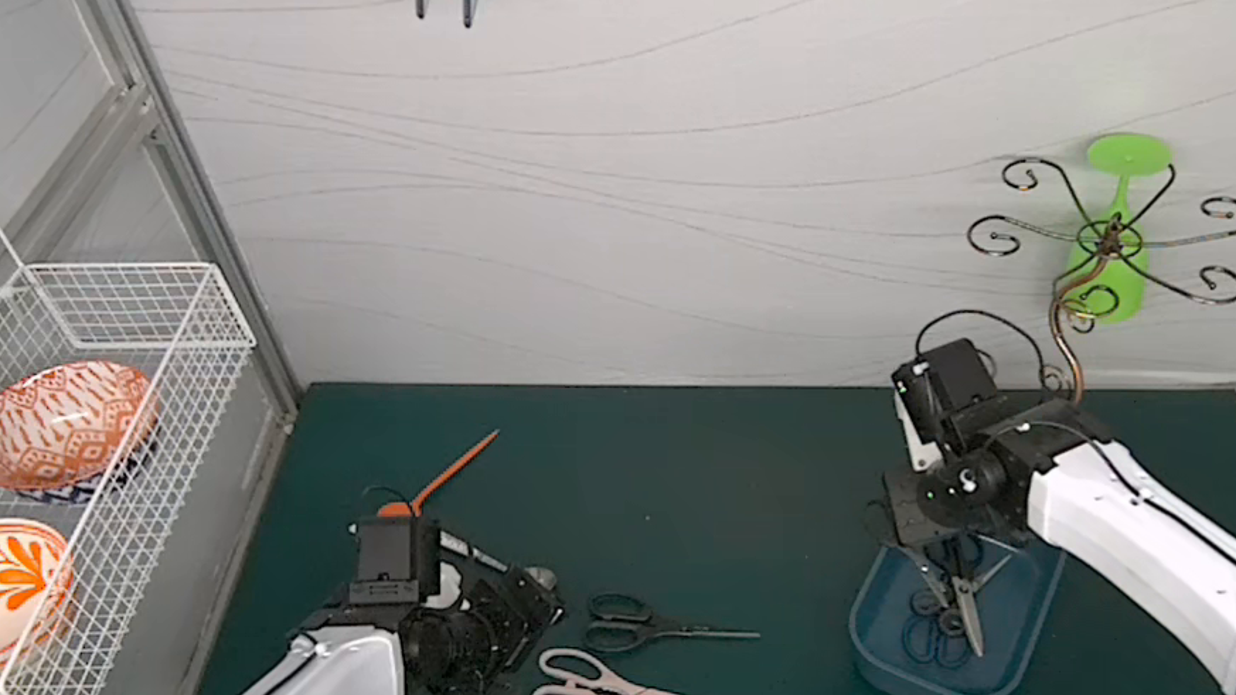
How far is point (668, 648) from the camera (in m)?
1.02
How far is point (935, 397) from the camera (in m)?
0.74
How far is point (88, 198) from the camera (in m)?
0.85
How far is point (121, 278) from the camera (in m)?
0.77
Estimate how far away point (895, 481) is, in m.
0.84
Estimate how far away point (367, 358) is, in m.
1.23
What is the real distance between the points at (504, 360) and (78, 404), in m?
0.54
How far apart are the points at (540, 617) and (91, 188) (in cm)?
51.1
